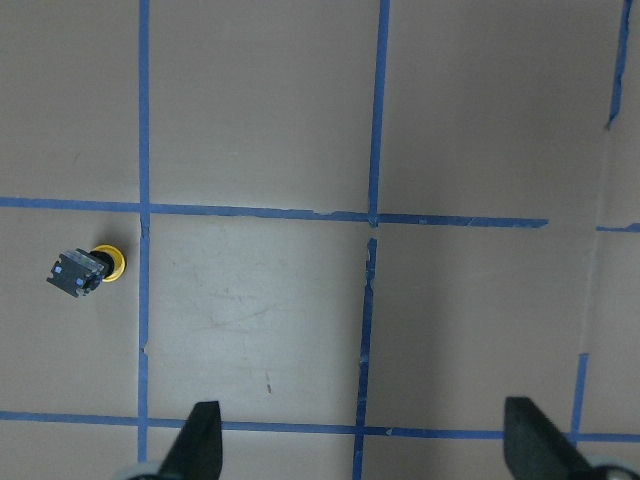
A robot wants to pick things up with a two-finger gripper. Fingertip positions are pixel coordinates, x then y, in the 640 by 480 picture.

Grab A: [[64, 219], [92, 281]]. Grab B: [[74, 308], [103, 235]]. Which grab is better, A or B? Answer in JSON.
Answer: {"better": "B", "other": "finger_hits_object"}

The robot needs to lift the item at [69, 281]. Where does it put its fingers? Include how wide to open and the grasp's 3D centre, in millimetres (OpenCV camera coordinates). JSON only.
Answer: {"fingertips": [[72, 237], [104, 297]], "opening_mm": 65, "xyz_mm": [-230, 25, 455]}

